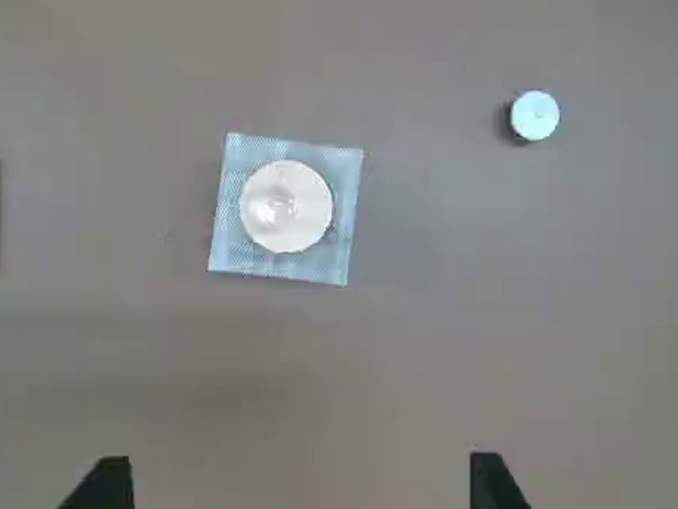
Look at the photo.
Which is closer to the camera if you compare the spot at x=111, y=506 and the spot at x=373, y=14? The spot at x=111, y=506.
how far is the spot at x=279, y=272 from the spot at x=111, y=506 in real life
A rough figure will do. 40 cm.
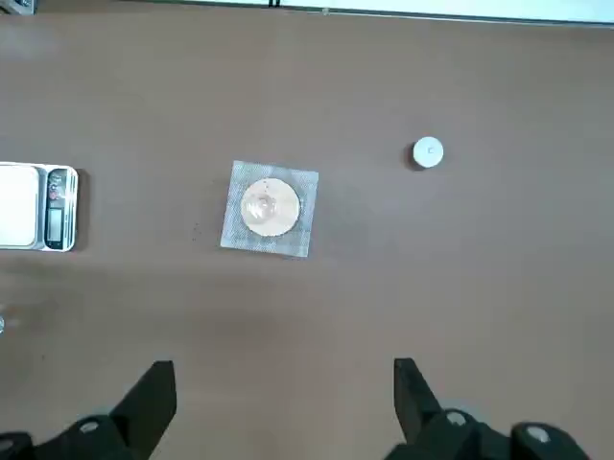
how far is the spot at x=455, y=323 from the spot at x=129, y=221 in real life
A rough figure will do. 61 cm.
